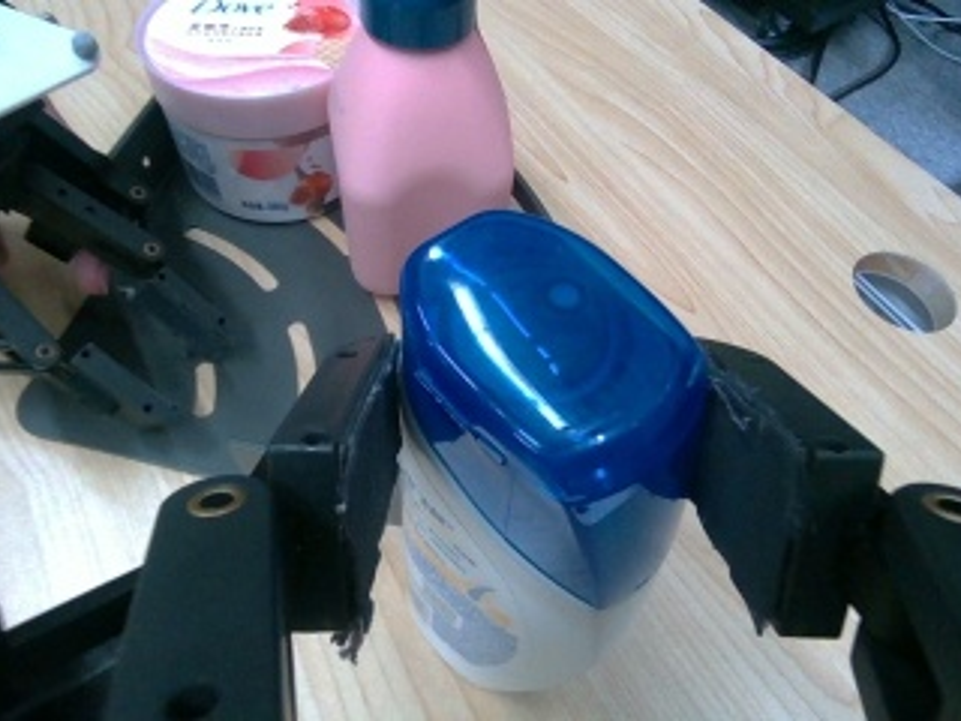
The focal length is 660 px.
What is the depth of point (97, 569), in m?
0.221
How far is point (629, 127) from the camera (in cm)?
36.8
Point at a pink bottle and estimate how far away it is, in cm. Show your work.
Location: (418, 109)
Endpoints: (337, 153), (510, 128)
Size in pixels = √((510 − 337)² + (153 − 128)²) = 175 px
Physical size ≈ 6.1 cm
Distance = focal length × physical size / size in pixels = 660 × 6.1 / 175 = 23.0 cm
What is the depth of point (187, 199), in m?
0.313
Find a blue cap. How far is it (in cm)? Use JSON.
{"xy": [554, 368], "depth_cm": 8.6}
